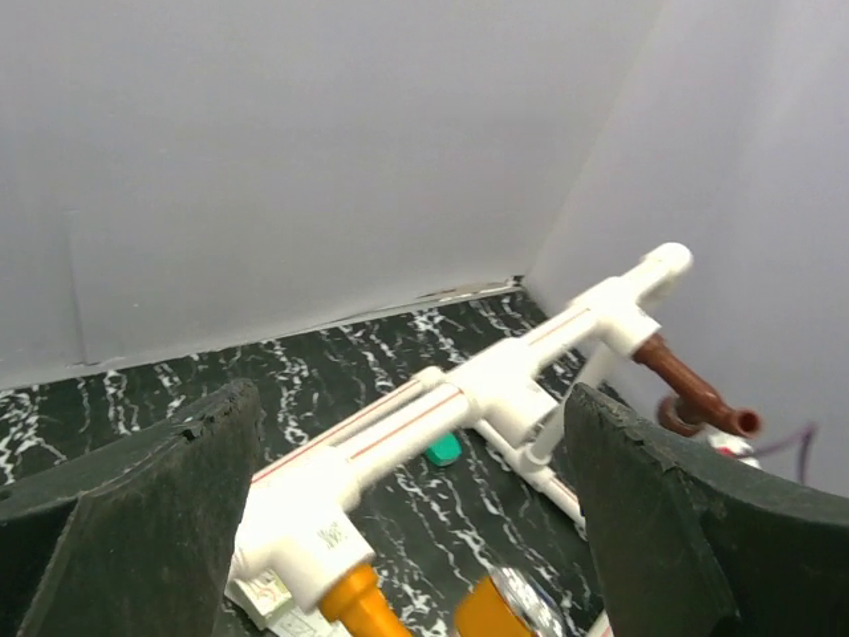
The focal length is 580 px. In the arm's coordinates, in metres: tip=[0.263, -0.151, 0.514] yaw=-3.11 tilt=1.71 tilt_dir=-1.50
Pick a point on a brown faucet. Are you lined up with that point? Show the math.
Brown faucet: at (689, 410)
Spot straight below the gripper: (328, 590)
Error right in the picture ≈ 0.256 m
Error up in the picture ≈ 0.174 m
Picture right, in the arm's axes = (cos(yaw), sin(yaw)) = (cos(-3.11), sin(-3.11)) = (-1.000, -0.032)
Picture up, in the arm's axes = (-sin(yaw), cos(yaw)) = (0.032, -1.000)
Move = error right × picture right + error up × picture up = 0.256 × (-1.000, -0.032) + 0.174 × (0.032, -1.000) = (-0.250, -0.182) m
Goal = tip + move = (0.263, -0.151) + (-0.250, -0.182) = (0.013, -0.333) m
Length of the move = √((-0.250)² + (-0.182)²) = 0.309 m
Lined up (within 0.02 m)? 0.309 ≥ 0.02, so no
